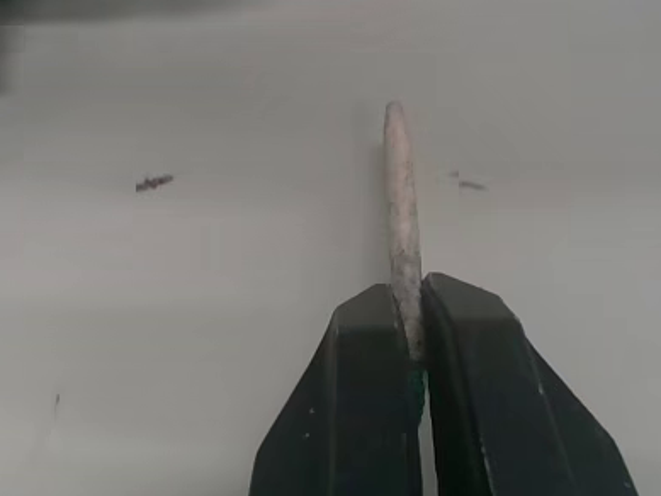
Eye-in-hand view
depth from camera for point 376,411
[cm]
6.6 centimetres, roughly.

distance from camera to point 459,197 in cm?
12.9 centimetres or so.

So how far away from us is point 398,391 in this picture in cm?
Its depth is about 6.8 centimetres.

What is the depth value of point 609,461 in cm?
It's roughly 6.4 centimetres from the lens.

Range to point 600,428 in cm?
That's 6.7 centimetres.

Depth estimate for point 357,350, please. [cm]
Looks like 7.4 centimetres.

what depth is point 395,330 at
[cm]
Depth: 7.8 centimetres.

